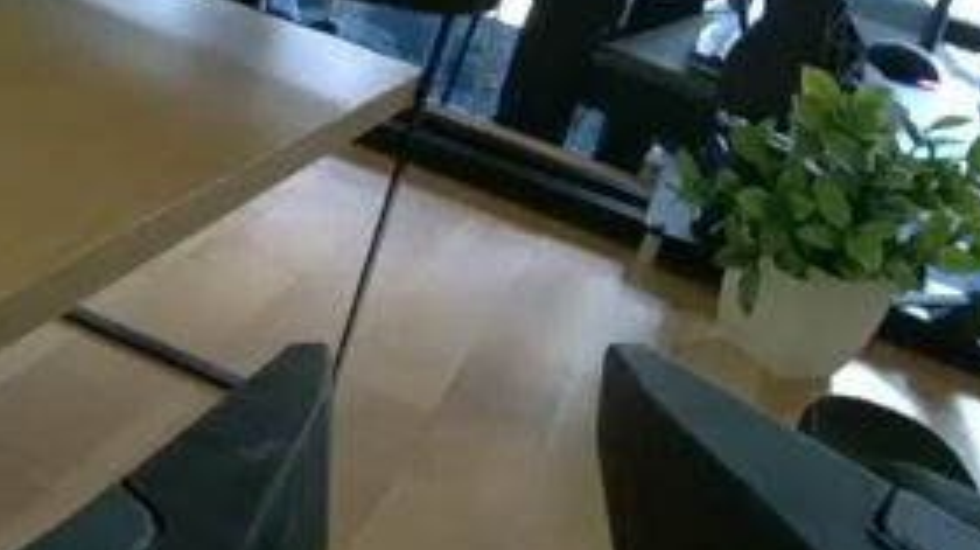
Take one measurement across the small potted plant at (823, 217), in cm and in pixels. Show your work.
True size ≈ 15.2 cm
Edges: (724, 276), (972, 131)
Size in pixels = sqrt((972 - 724)^2 + (276 - 131)^2) = 287 px
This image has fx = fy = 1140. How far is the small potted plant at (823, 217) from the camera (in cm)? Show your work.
Depth = focal length * true size / size in pixels = 1140 * 15.2 / 287 = 60.4 cm
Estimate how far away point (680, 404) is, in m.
0.089
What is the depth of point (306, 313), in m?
0.551
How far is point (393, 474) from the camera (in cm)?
44.0
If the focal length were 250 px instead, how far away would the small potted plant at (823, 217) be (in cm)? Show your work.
Depth = focal length * true size / size in pixels = 250 * 15.2 / 287 = 13.2 cm
